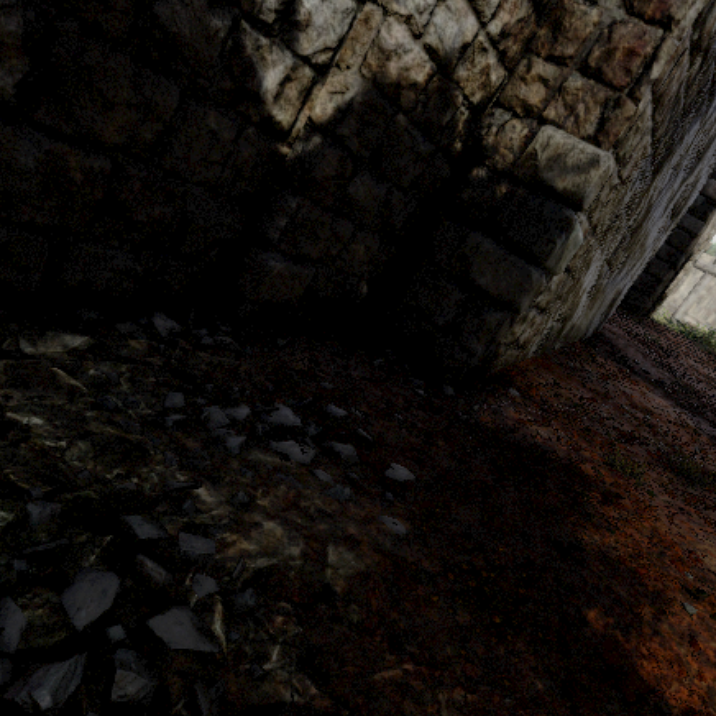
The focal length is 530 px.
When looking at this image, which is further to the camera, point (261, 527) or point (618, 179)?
point (618, 179)

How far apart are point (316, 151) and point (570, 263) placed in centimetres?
270

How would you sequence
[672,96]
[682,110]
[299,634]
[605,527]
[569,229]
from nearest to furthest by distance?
[299,634] < [605,527] < [569,229] < [672,96] < [682,110]

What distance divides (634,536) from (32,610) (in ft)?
9.67

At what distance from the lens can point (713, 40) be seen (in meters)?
4.08

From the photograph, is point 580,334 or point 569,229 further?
point 580,334

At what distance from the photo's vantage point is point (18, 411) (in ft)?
6.48

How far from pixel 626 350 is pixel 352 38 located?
7.32m

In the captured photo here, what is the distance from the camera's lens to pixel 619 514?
313 cm

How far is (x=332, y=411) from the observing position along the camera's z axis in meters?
2.90

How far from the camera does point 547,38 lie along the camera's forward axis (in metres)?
3.90

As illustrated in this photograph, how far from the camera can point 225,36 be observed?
102 inches

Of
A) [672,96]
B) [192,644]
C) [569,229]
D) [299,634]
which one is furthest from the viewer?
[672,96]

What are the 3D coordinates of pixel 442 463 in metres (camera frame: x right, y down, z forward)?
(0.48, 0.61, 2.89)

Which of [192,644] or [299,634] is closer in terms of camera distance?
[192,644]

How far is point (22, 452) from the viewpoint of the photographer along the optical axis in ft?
5.88

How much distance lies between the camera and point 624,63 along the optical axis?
3636 mm

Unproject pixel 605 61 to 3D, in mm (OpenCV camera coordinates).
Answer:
(1721, -2030, 3701)

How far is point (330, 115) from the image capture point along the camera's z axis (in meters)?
3.16

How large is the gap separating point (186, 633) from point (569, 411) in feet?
13.6

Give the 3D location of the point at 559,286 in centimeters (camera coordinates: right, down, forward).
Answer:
(192, -66, 493)

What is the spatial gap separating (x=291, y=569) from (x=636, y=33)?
404cm

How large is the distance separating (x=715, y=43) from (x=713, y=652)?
4447 millimetres
